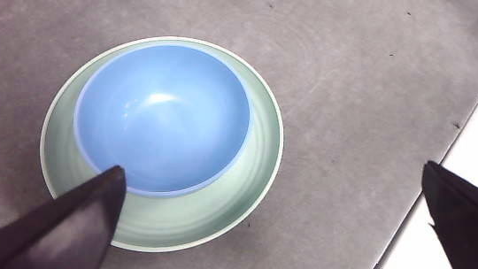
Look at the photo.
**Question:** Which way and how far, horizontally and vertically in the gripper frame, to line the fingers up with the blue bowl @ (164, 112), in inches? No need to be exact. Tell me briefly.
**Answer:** Shift 4 inches to the left and 4 inches down.

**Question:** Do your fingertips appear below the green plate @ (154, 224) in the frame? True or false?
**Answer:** False.

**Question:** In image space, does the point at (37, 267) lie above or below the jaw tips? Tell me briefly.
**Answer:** The point at (37, 267) appears below the jaw tips in the camera image.

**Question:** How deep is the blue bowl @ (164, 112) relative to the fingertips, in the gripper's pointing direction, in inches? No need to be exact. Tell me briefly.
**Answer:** I'd say 9 inches.

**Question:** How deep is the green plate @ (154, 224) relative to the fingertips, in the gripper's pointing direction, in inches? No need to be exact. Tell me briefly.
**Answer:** I'd say 6 inches.

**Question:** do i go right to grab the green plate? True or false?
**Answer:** false

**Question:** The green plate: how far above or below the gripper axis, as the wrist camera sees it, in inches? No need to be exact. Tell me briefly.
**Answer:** You need 6 inches down.

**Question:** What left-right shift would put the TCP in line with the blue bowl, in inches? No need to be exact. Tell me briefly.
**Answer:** 4 inches to the left, approximately.

